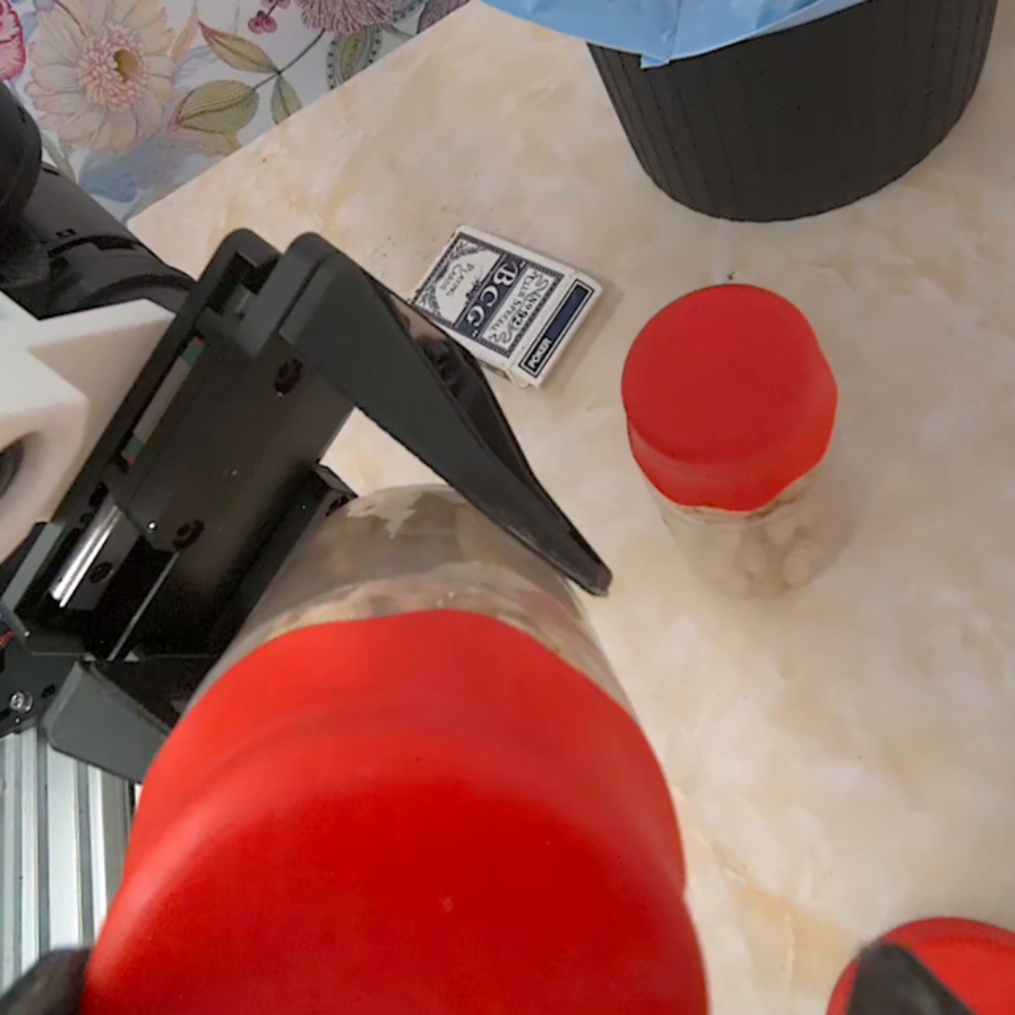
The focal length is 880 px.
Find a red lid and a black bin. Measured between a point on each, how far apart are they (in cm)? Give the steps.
Red lid: pixel (725, 367), depth ≈ 29.5 cm
Black bin: pixel (795, 120), depth ≈ 39.2 cm
Gap across the image ≈ 13.0 cm
Depth gap = 39.2 − 29.5 = 9.7 cm
Distance = √(gap across the image² + depth gap²) = √(13.0² + 9.7²) = 16.2 cm
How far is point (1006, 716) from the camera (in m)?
0.337
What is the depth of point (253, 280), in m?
0.190
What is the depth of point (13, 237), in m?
0.206
